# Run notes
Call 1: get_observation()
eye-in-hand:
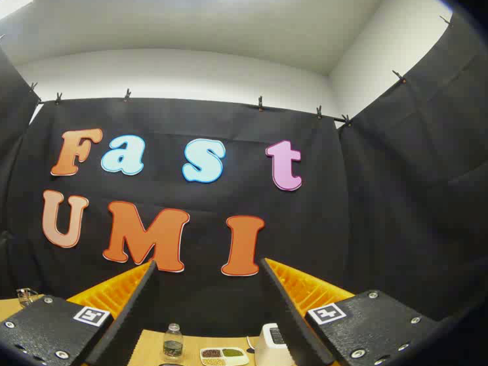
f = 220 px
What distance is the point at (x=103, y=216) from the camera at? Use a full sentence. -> From the lens, the point at (x=103, y=216) is about 0.72 m away.
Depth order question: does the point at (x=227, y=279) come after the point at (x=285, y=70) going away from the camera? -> no
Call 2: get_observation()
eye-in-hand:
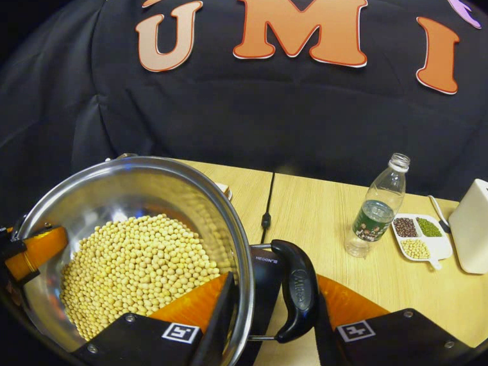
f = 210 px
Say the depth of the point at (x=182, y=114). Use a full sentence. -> The camera is separated from the point at (x=182, y=114) by 0.62 m.
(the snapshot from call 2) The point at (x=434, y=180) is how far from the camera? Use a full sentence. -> Seen from the camera, the point at (x=434, y=180) lies at a depth of 0.45 m.
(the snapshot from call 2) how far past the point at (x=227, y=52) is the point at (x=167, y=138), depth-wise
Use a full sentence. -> Compared with the point at (x=227, y=52), the point at (x=167, y=138) is farther from the lens by 0.25 m.
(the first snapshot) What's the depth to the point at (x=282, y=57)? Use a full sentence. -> Looking through the camera, the point at (x=282, y=57) is about 2.65 m away.
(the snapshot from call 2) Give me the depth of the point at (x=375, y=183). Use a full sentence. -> The distance between the lens and the point at (x=375, y=183) is 0.25 m.
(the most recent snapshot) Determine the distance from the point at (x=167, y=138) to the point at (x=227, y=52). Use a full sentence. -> The actual distance between the point at (x=167, y=138) and the point at (x=227, y=52) is close to 0.40 m.
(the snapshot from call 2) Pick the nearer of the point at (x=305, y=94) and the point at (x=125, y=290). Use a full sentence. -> Of the point at (x=305, y=94) and the point at (x=125, y=290), the camera is closer to the point at (x=125, y=290).
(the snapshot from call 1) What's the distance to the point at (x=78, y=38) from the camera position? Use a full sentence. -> The point at (x=78, y=38) lies at roughly 1.56 m from the camera.
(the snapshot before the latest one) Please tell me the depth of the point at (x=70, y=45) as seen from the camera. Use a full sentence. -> Judging by eye, the point at (x=70, y=45) is 1.61 m from the camera.
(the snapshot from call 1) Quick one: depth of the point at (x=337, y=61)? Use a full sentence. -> The point at (x=337, y=61) lies at roughly 2.52 m from the camera.
